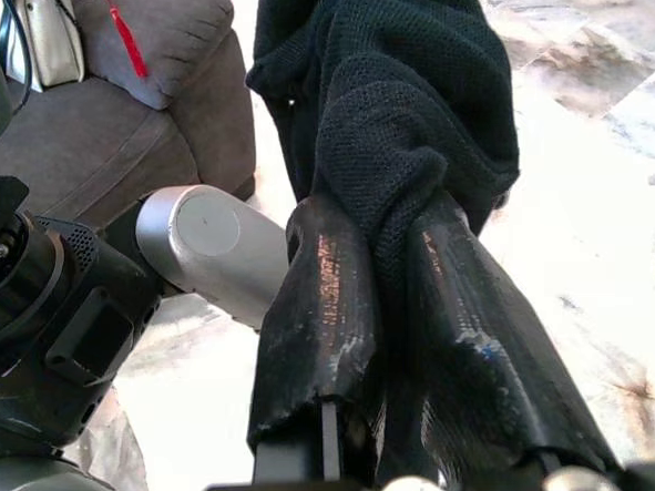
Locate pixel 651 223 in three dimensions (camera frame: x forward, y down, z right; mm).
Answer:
(1017, -51, 749)

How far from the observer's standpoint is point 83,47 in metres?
0.79

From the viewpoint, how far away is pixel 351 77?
9.0 cm

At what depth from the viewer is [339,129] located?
0.261 feet

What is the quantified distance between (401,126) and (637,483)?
6.4cm

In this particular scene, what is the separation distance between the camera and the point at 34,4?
0.72m

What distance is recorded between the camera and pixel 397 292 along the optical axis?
0.07 meters

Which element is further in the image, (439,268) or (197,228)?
(197,228)

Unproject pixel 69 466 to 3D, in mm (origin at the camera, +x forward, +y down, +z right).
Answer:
(272, 133, -156)

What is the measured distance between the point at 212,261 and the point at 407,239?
274 millimetres

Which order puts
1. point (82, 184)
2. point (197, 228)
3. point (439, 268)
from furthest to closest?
point (82, 184) → point (197, 228) → point (439, 268)

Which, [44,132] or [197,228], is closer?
[197,228]

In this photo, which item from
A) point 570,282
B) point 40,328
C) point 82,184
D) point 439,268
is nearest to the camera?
point 439,268

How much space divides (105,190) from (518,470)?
823 mm

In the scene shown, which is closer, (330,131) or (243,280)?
(330,131)

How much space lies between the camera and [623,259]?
0.98 m

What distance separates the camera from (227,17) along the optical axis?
2.574 feet

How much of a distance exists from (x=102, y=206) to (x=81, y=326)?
0.58 m

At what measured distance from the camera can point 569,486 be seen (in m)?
0.06

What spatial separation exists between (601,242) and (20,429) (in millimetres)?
1105

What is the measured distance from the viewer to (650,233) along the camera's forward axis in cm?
100.3

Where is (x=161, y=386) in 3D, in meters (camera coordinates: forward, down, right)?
(0.937, 0.294, -0.347)

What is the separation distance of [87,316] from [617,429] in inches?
35.81
